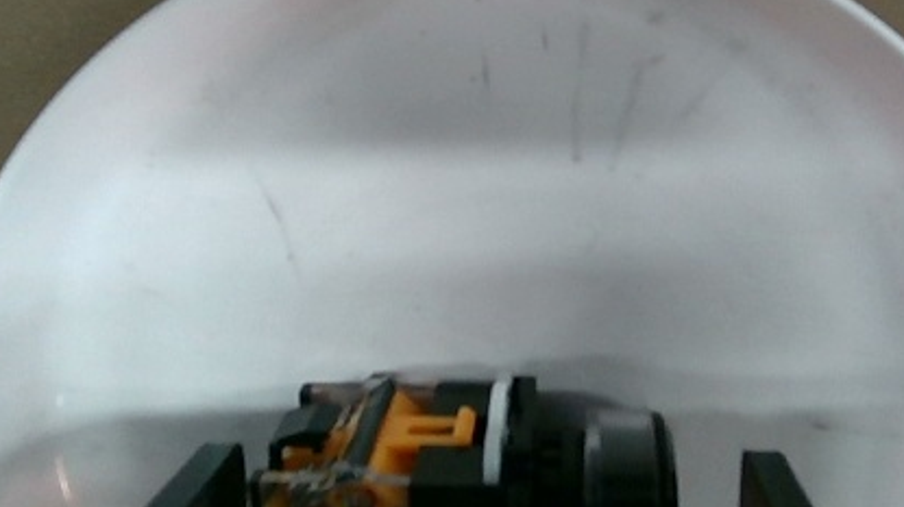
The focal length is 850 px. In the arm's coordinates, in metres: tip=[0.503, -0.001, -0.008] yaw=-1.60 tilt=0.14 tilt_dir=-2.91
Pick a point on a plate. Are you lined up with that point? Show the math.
Plate: at (587, 149)
Where the gripper would land: (500, 471)
Gap right in the image ≈ 0.016 m
Gap up in the image ≈ 0.065 m
Image right, in the arm's axes = (cos(yaw), sin(yaw)) = (cos(-1.60), sin(-1.60)) = (-0.029, -1.000)
Image up, in the arm's axes = (-sin(yaw), cos(yaw)) = (1.000, -0.029)
Move = gap right × image right + gap up × image up = 0.016 × (-0.029, -1.000) + 0.065 × (1.000, -0.029) = (0.065, -0.018) m
New position = tip + move = (0.503, -0.001) + (0.065, -0.018) = (0.568, -0.019) m
Distance to move = √(0.065² + (-0.018)²) = 0.067 m
Lined up (within 0.02 m)? 0.067 ≥ 0.02, so no
